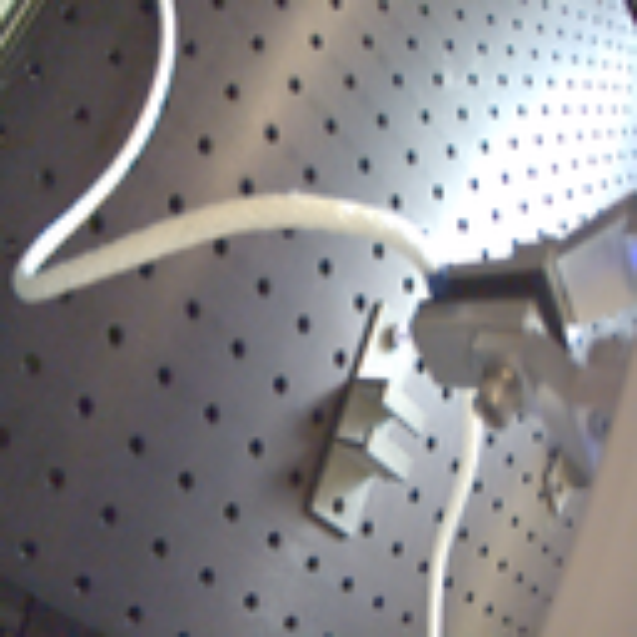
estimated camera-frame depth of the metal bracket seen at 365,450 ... 24.1 cm
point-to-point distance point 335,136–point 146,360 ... 13.1 cm
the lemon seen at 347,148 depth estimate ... Can't see any lemon
